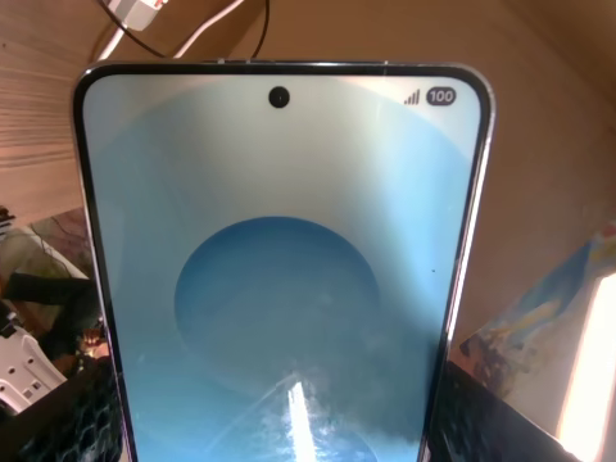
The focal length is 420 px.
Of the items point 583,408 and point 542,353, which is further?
point 542,353

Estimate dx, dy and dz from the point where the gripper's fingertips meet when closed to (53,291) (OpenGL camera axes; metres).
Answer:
(-1.108, -0.233, -1.641)

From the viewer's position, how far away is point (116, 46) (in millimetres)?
497

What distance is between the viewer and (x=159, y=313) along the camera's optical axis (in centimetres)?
8.0

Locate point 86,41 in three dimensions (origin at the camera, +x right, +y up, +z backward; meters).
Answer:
(-0.248, 0.212, -0.446)

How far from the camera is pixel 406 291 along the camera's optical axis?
0.265 feet

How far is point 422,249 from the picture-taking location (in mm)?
78

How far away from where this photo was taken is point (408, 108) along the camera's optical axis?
0.07 metres

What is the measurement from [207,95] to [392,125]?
0.03 m

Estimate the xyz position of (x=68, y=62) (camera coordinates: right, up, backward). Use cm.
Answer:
(-26.8, 18.9, -44.5)

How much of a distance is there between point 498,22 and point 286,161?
0.81 m

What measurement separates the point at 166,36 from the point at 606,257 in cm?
278.0

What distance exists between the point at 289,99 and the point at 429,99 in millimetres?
23

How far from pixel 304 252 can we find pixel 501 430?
42 millimetres

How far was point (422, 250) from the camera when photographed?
7.8 centimetres

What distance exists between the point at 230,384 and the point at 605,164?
0.89 m

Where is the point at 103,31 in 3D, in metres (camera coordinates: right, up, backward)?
(-0.235, 0.229, -0.458)

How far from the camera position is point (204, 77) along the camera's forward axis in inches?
2.62

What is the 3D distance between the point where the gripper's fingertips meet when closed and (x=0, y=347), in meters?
0.45

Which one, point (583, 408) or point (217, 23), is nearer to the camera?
point (217, 23)

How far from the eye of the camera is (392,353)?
0.09 meters

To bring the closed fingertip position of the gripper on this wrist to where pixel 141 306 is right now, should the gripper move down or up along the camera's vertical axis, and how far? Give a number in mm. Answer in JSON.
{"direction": "up", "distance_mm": 19}

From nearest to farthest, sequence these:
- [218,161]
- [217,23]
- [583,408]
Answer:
[218,161] → [217,23] → [583,408]

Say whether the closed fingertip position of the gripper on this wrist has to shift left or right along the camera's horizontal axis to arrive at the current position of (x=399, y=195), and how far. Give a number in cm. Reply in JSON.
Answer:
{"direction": "right", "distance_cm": 2.4}

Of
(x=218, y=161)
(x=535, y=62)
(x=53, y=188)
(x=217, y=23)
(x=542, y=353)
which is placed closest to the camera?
(x=218, y=161)

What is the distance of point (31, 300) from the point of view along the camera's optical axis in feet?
5.65

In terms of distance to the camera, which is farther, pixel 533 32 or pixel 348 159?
pixel 533 32
